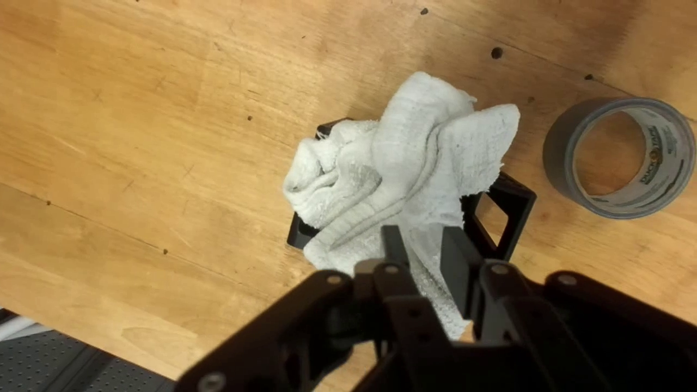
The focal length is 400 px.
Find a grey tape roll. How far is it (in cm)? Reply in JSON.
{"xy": [660, 158], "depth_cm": 32.3}
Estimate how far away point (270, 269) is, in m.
0.411
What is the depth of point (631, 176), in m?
0.348
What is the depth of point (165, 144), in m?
0.391
